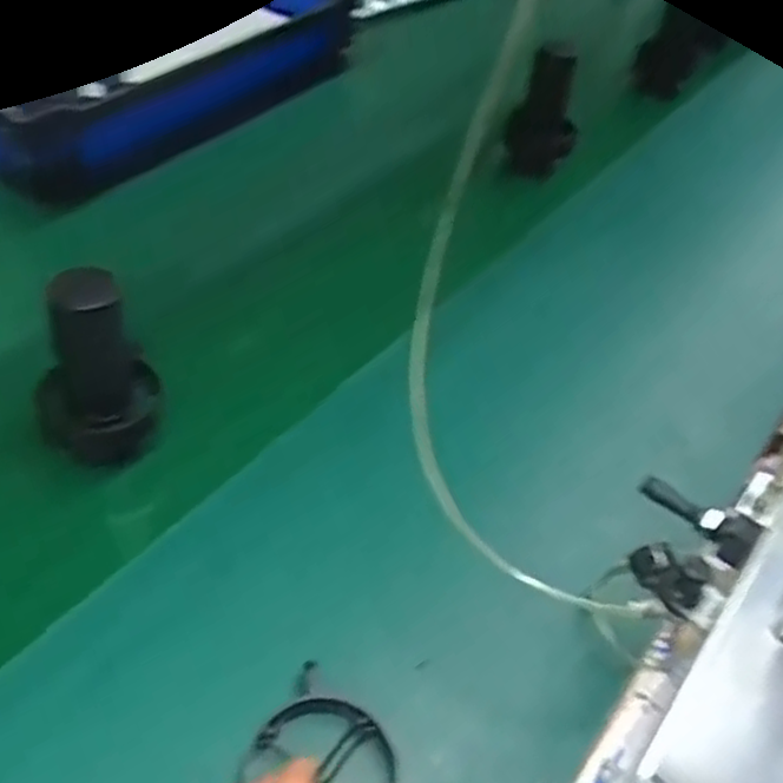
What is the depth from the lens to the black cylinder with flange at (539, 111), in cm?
108.7
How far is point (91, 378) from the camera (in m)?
0.597
